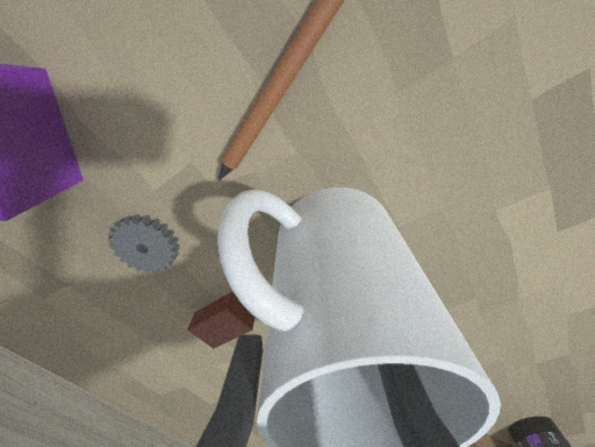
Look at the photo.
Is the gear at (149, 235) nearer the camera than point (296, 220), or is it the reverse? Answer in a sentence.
Checking the gear at (149, 235) against point (296, 220), the one with less depth is point (296, 220).
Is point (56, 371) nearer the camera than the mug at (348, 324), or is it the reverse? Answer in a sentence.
Checking point (56, 371) against the mug at (348, 324), the one with less depth is the mug at (348, 324).
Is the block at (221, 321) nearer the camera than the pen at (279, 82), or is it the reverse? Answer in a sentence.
Checking the block at (221, 321) against the pen at (279, 82), the one with less depth is the pen.
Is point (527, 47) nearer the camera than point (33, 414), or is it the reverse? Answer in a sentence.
Checking point (527, 47) against point (33, 414), the one with less depth is point (527, 47).
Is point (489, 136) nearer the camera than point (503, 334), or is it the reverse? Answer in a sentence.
Checking point (489, 136) against point (503, 334), the one with less depth is point (489, 136).
